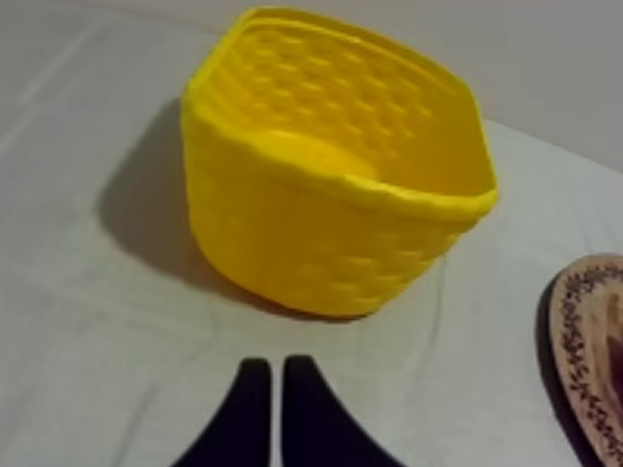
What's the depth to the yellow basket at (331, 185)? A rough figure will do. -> about 12 inches
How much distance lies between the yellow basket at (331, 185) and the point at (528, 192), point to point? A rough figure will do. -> about 15 inches
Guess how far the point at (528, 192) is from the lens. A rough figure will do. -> about 24 inches
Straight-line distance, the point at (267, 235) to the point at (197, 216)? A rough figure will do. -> about 2 inches
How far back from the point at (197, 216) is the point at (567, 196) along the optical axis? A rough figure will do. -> about 11 inches
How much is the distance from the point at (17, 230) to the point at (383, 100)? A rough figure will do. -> about 12 inches
